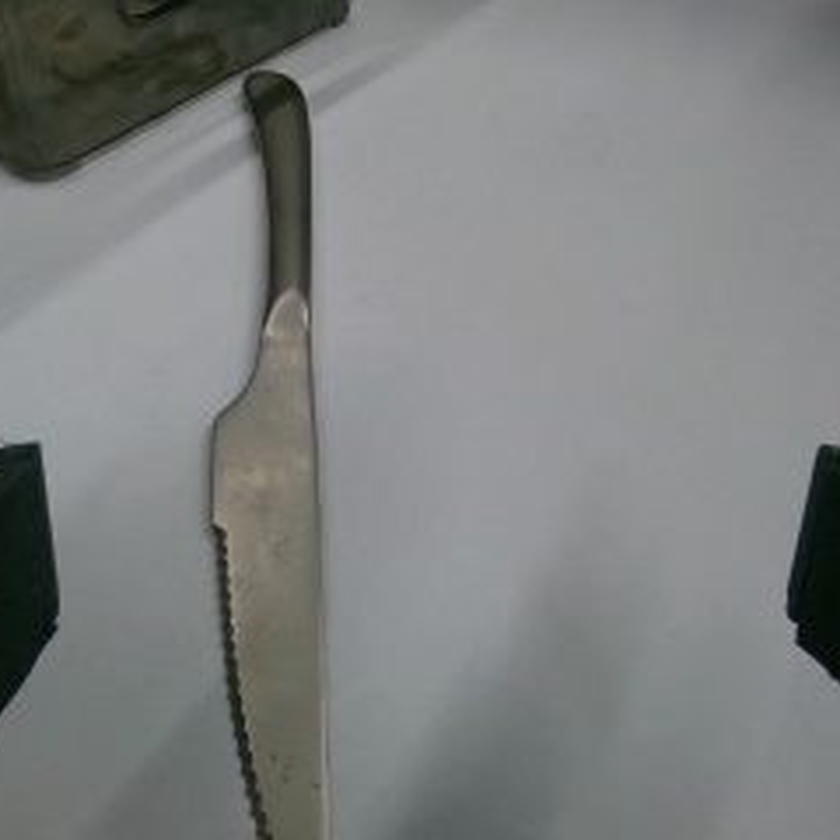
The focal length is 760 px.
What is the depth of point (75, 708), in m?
0.121
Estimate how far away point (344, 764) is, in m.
0.121
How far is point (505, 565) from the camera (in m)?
0.146
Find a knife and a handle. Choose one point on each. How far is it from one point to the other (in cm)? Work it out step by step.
Knife: pixel (267, 533), depth ≈ 14.4 cm
Handle: pixel (274, 96), depth ≈ 23.4 cm
Difference across the image ≈ 12.2 cm
Depth difference = 23.4 − 14.4 = 9.0 cm
Straight-line distance = √(difference across the image² + depth difference²) = √(12.2² + 9.0²) = 15.2 cm
